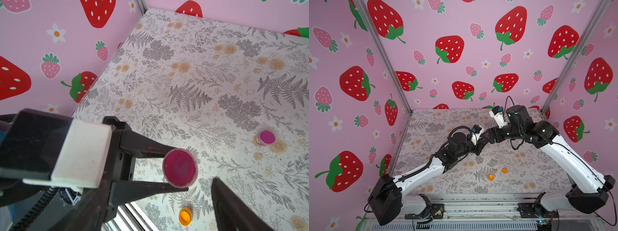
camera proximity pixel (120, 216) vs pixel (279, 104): Pixel (279, 104).
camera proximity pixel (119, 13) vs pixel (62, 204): Pixel (62, 204).
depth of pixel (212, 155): 384 mm.
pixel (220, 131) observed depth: 396 mm.
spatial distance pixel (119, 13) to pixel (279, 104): 754 mm.
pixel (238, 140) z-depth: 373 mm.
